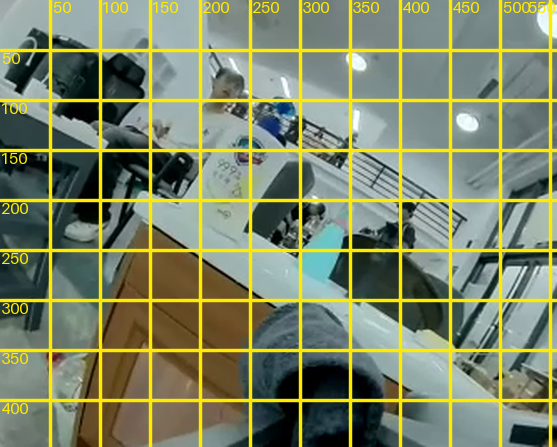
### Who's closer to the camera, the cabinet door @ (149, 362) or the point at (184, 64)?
the cabinet door @ (149, 362)

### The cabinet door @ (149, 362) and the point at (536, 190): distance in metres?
6.30 m

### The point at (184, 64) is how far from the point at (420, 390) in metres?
4.66 m

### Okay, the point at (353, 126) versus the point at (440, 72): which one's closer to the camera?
the point at (440, 72)

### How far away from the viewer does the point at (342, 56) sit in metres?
5.03 m

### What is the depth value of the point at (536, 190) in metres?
3.62 m

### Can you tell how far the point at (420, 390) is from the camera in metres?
0.19 m

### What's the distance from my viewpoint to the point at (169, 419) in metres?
0.24 m

